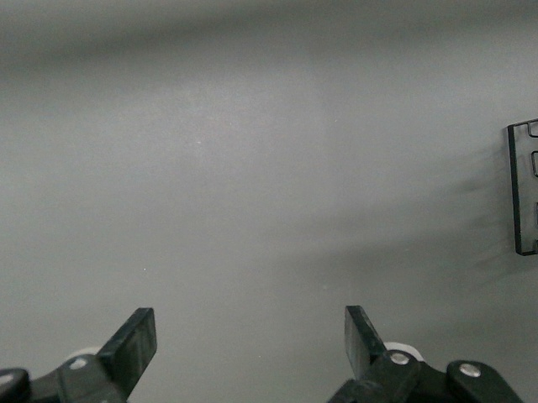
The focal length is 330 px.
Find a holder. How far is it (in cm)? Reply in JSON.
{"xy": [523, 189], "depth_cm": 55.1}
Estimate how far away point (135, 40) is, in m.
0.531
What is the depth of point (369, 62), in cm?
52.7
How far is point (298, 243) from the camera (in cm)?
57.7
